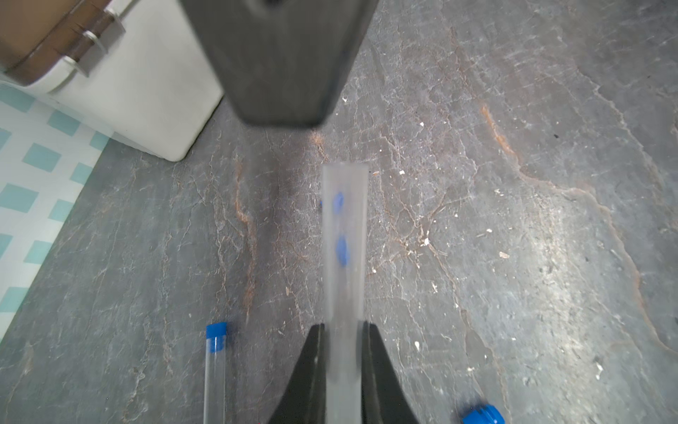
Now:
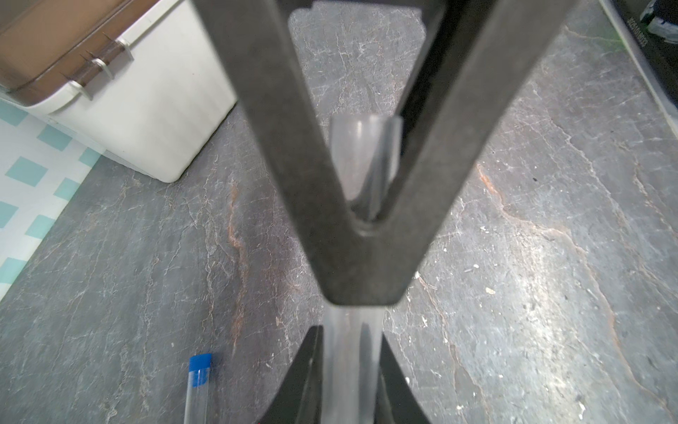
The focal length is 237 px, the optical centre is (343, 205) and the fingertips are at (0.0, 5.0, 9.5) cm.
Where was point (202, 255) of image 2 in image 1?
[212, 231]
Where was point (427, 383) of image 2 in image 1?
[437, 346]
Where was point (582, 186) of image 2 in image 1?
[610, 140]
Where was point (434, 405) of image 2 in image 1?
[444, 367]
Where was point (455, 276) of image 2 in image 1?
[466, 241]
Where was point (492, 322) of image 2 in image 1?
[505, 286]
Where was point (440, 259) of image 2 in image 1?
[451, 224]
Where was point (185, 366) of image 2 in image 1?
[203, 334]
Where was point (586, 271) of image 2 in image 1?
[610, 231]
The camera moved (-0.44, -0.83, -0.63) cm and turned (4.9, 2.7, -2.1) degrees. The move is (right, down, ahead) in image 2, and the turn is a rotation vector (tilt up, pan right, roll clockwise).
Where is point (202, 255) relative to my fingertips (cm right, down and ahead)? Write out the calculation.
Match in image 1: (212, 231)
Lens distortion: small
With the camera's turn undone = (212, 231) rotated by (-4.9, -2.7, 2.1) degrees = (194, 248)
Shift in x = 194 - 202 = -8 px, too small to triangulate
Estimated depth ≈ 25.5 cm
Right of the camera ≈ -15.1 cm
Down from the camera ≈ 5.0 cm
From the fingertips = (right, down, depth) - fingertips = (-15.1, 5.0, 25.5) - (0.0, 5.0, 9.5) = (-15.1, 0.0, 16.0) cm
Between the fingers? no
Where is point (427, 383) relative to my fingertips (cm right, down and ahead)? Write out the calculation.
Match in image 1: (437, 346)
Lens distortion: small
With the camera's turn undone = (437, 346) rotated by (-4.9, -2.7, 2.1) degrees = (423, 376)
Shift in y = 376 - 383 = -7 px, too small to triangulate
Estimated depth ≈ 16.7 cm
Right of the camera ≈ 5.9 cm
Down from the camera ≈ 11.7 cm
From the fingertips = (right, down, depth) - fingertips = (5.9, 11.7, 16.7) - (0.0, 5.0, 9.5) = (5.9, 6.7, 7.2) cm
Between the fingers? no
